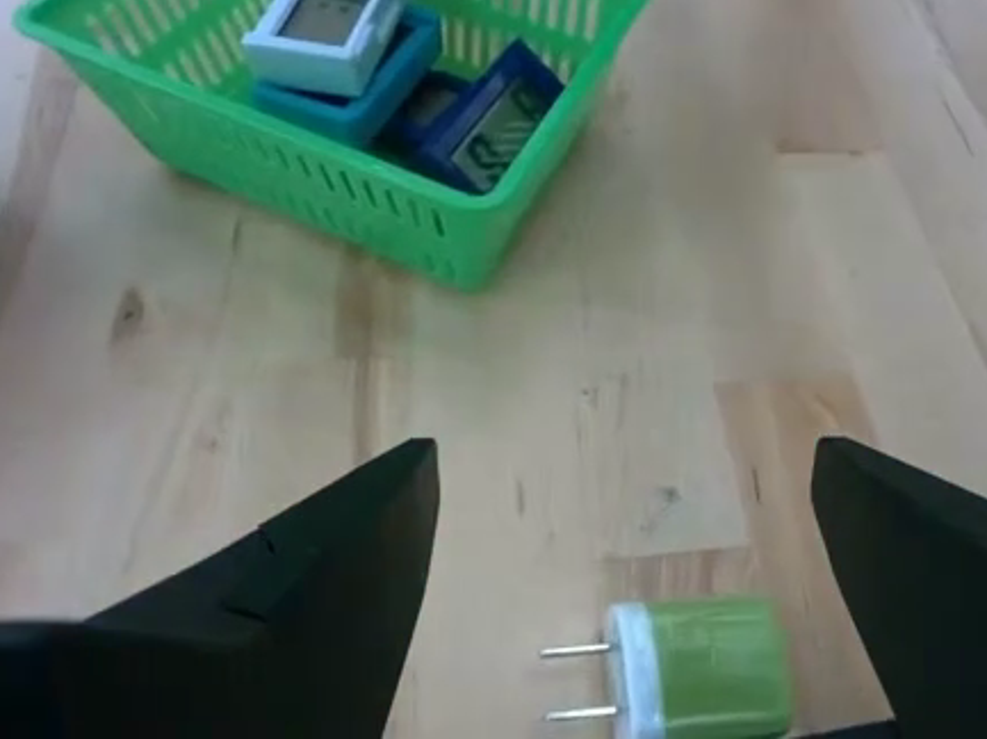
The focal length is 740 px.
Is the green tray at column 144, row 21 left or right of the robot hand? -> Looks like left.
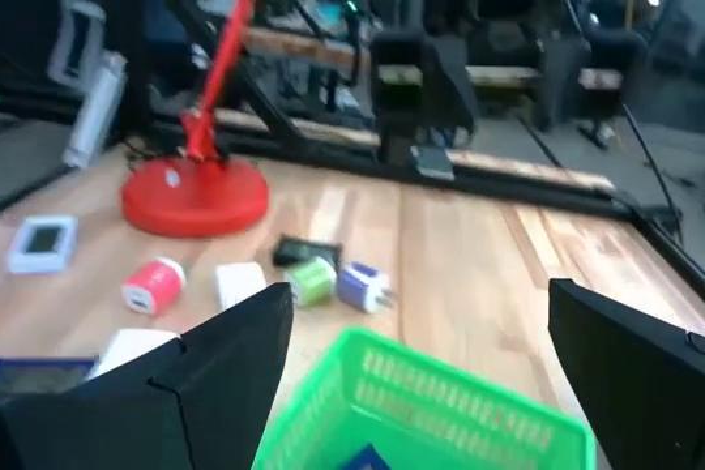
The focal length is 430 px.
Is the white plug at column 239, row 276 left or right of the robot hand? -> Looks like left.
